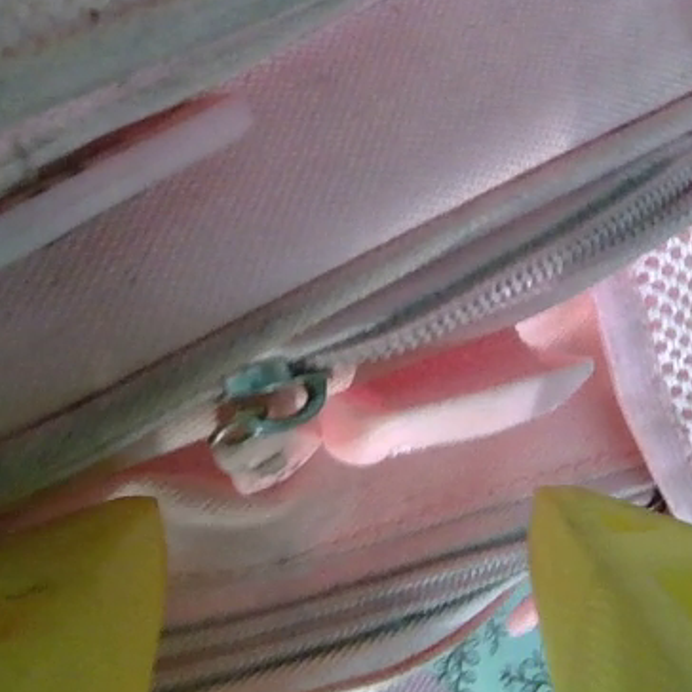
Measured left/right from the fingertips, the bag at (480, 124) sits 0.016 m right.
Judging by the wrist camera, the tool tip reaches alignment with the bag at (480, 124) by moving up.
From where the picture was taken, the bag at (480, 124) is about 0.089 m away.
